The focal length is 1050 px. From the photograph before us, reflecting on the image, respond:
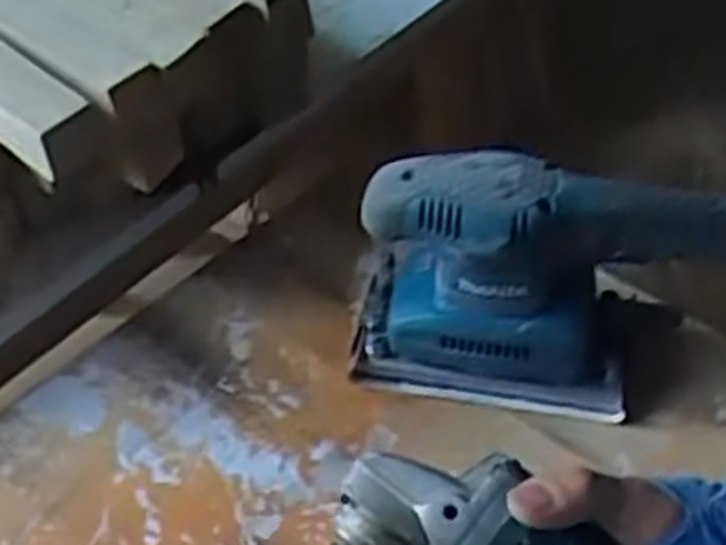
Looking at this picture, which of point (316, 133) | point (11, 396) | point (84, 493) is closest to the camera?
point (84, 493)

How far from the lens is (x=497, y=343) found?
0.679 m

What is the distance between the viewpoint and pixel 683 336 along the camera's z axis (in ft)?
2.305

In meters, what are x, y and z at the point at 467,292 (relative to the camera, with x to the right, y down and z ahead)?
(0.066, 0.013, 0.665)

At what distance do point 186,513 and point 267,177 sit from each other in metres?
0.329

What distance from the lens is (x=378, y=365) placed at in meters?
0.722

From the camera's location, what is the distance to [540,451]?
26.79 inches

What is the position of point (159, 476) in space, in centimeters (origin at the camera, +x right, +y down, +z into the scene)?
(-13.4, 13.4, 68.2)

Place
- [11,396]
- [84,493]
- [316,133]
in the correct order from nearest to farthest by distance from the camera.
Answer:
[84,493], [11,396], [316,133]

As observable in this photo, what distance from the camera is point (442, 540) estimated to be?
1.474ft

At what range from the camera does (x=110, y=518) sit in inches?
25.88

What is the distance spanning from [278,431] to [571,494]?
29.4 cm

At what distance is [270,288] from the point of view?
0.800 metres

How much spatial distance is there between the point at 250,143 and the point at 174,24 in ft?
0.495

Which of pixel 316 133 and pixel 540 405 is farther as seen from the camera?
pixel 316 133

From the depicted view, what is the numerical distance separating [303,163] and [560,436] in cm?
36.4

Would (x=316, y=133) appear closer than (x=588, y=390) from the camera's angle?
No

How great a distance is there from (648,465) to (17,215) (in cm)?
44.9

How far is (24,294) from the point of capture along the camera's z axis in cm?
75.9

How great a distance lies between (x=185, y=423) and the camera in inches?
27.89

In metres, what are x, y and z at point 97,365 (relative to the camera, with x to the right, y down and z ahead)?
(-0.190, 0.067, 0.745)

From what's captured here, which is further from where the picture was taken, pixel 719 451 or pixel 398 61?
pixel 398 61

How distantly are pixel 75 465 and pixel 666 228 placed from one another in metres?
0.402
